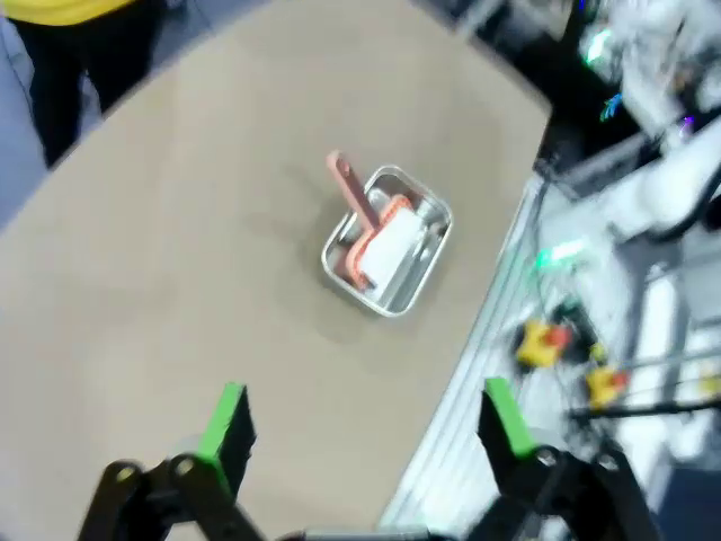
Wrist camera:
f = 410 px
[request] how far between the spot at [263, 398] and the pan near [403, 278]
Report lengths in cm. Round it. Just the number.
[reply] 24
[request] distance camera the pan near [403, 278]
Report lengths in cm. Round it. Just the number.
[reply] 54
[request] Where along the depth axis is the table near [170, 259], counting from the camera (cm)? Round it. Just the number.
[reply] 45
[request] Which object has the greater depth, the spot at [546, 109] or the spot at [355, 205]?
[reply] spot at [546, 109]
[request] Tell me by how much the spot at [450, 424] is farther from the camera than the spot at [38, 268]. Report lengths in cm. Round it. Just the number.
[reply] 30
